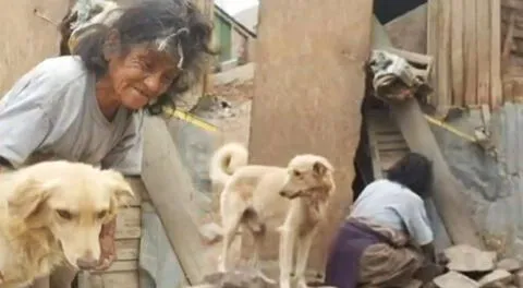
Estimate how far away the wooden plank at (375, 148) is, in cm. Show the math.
Opposite edges: (369, 116), (378, 179)
Physical size ≈ 33.6 cm
Apparent size = sqrt((378 - 369)^2 + (179 - 116)^2) = 64 px
Focal length ≈ 830 px
Distance from the camera = focal length * physical size / apparent size = 830 * 33.6 / 64 = 435.8 cm
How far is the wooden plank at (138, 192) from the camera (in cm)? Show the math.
Opposite edges: (132, 175), (138, 206)
Physical size ≈ 12.6 cm
Apparent size = sqrt((138 - 132)^2 + (206 - 175)^2) = 32 px
Distance from the camera = focal length * physical size / apparent size = 830 * 12.6 / 32 = 326.8 cm
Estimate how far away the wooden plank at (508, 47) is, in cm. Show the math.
Opposite edges: (512, 11), (503, 74)
Physical size ≈ 35.1 cm
Apparent size = sqrt((512 - 503)^2 + (74 - 11)^2) = 64 px
Distance from the camera = focal length * physical size / apparent size = 830 * 35.1 / 64 = 455.2 cm
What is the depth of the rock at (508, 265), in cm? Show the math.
Opposite edges: (497, 262), (522, 267)
Physical size ≈ 12.4 cm
Apparent size = sqrt((522 - 497)^2 + (267 - 262)^2) = 25 px
Distance from the camera = focal length * physical size / apparent size = 830 * 12.4 / 25 = 411.7 cm
